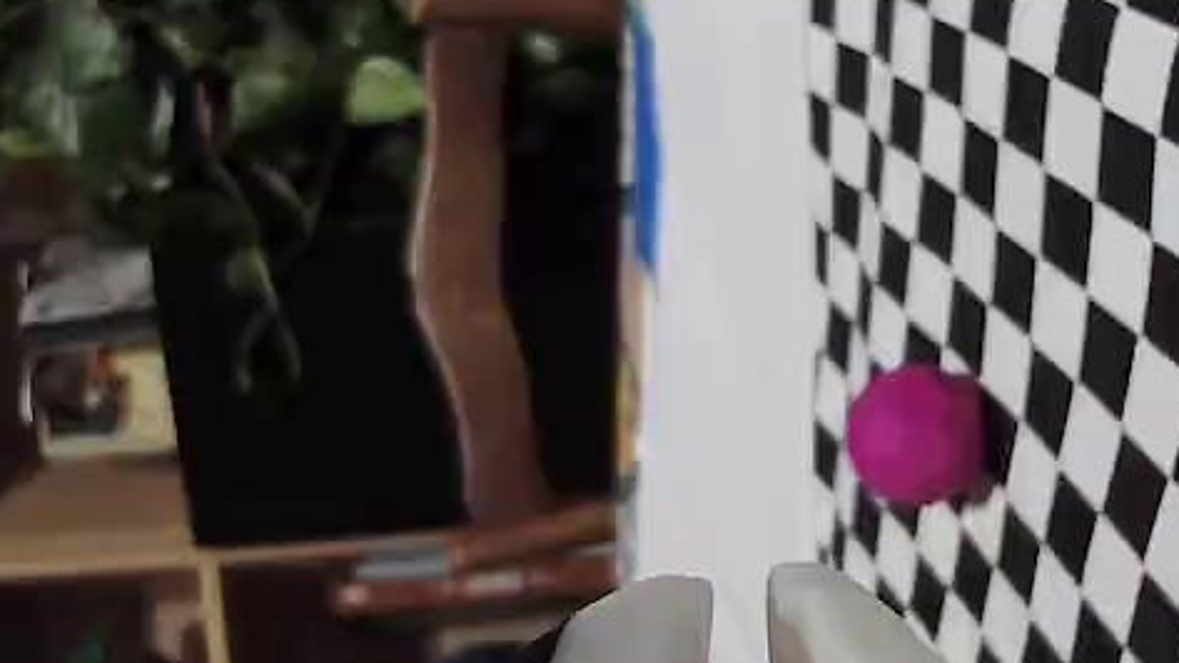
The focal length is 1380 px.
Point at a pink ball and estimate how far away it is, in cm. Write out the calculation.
Pixel: (918, 412)
Edges: (912, 365), (917, 504)
Size in the image = √((917 - 912)² + (504 - 365)²) = 139 px
Physical size ≈ 3.2 cm
Distance = focal length × physical size / size in the image = 1380 × 3.2 / 139 = 31.8 cm
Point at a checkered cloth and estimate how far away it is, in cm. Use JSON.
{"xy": [1085, 21], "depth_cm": 25.1}
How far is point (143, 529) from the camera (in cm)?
132.2
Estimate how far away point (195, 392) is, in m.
1.114
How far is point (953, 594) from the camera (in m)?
0.344
